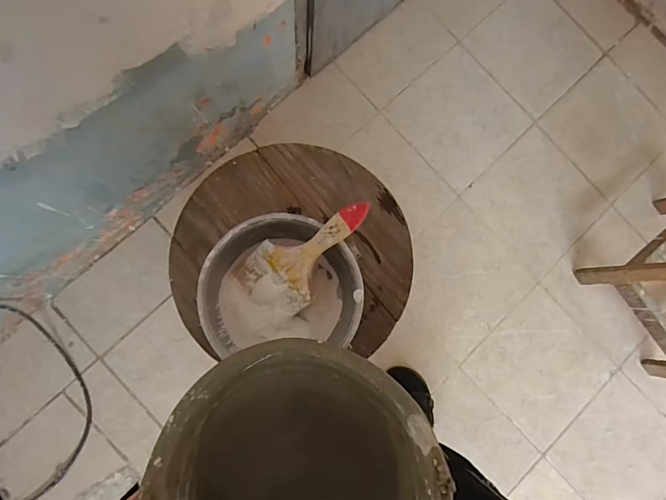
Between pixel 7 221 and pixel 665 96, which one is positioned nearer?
pixel 7 221

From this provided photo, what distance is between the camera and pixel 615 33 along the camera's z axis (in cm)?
114.7

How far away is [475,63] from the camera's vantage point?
106.3cm

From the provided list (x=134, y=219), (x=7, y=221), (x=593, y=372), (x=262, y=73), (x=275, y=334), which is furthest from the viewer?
(x=593, y=372)

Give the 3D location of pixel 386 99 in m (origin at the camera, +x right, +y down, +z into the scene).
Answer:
(0.139, -0.391, 1.051)

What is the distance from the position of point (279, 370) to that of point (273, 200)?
0.248 metres

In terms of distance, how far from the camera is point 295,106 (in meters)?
1.029

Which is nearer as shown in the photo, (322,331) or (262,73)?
(322,331)

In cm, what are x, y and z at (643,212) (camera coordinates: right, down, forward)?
(82.4, -10.0, 107.5)

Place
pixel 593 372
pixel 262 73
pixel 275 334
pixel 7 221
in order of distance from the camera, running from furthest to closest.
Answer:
pixel 593 372 > pixel 262 73 > pixel 7 221 > pixel 275 334

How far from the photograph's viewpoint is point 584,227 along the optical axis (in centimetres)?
105.3

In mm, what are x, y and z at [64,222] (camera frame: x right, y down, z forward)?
(-503, -52, 760)

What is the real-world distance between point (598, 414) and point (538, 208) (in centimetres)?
54.1

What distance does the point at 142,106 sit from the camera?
0.665 metres

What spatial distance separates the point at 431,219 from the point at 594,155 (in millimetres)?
473

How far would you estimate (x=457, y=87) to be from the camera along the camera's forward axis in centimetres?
105.7

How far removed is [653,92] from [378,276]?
1065mm

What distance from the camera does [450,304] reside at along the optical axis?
1.016 metres

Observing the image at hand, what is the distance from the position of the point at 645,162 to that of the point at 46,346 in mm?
1556

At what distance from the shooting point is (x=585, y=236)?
3.469 feet

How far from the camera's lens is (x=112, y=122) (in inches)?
25.43

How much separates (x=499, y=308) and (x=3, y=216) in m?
1.030

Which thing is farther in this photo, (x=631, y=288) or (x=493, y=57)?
(x=493, y=57)
